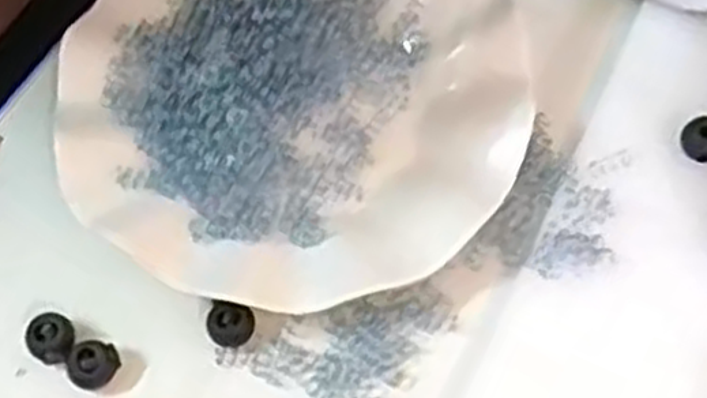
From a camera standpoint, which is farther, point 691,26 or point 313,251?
point 691,26

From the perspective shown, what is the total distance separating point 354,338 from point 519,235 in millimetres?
77

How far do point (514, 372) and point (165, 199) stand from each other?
14.5cm

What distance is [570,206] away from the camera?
386mm

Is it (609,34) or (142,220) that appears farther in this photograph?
(609,34)

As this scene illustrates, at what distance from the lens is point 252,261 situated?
0.374m

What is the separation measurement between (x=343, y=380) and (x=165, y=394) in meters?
0.066

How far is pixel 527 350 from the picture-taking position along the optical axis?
1.198ft

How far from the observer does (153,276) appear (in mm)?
366

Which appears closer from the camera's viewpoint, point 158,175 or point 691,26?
point 158,175

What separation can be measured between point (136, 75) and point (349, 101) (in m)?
0.087

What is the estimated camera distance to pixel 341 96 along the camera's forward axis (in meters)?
0.411

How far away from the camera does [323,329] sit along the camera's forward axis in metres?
0.373

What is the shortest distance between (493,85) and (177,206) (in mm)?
134

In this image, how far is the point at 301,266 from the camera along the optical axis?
0.375 m

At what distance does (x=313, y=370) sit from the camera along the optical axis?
367mm

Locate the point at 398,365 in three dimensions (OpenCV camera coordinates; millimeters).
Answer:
(16, 61, 368)

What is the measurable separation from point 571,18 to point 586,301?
137 millimetres

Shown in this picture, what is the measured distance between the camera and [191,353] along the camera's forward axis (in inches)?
14.52

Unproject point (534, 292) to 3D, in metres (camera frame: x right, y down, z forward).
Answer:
(0.066, 0.034, 0.373)

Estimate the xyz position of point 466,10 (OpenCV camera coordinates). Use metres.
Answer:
(0.047, -0.078, 0.421)
